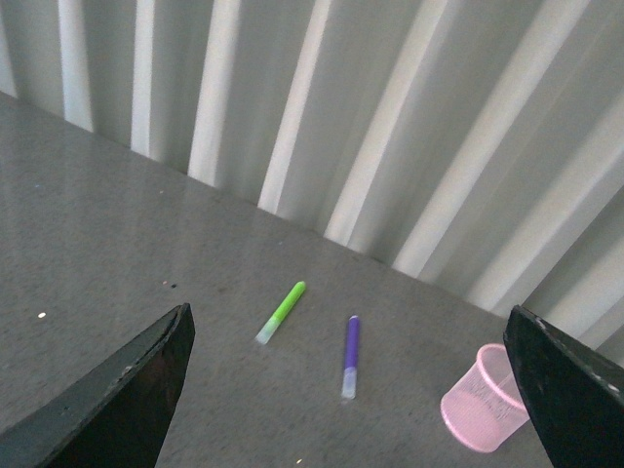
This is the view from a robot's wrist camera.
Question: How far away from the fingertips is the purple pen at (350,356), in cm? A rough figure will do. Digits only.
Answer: 43

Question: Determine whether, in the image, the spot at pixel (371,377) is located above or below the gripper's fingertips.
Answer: Below

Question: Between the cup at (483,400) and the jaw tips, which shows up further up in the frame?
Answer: The jaw tips

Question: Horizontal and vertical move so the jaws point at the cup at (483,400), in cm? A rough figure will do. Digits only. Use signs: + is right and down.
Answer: [18, 30]

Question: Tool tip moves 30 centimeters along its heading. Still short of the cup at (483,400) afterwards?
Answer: No

